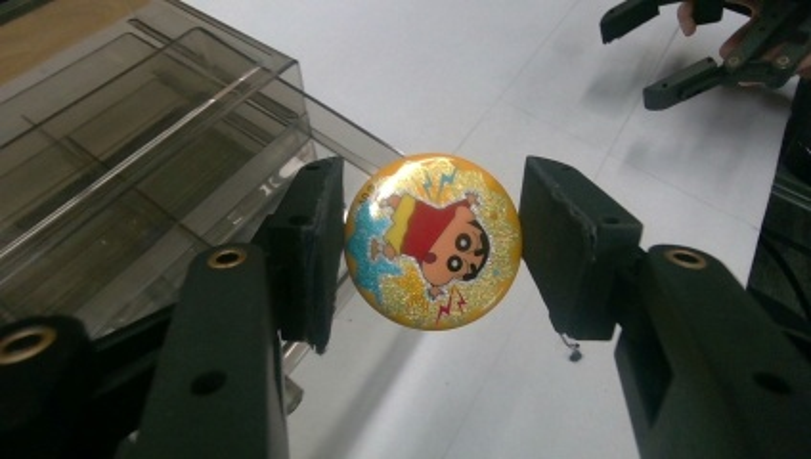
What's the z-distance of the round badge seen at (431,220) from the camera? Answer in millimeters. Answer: 97
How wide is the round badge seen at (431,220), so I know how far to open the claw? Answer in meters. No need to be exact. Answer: 0.04
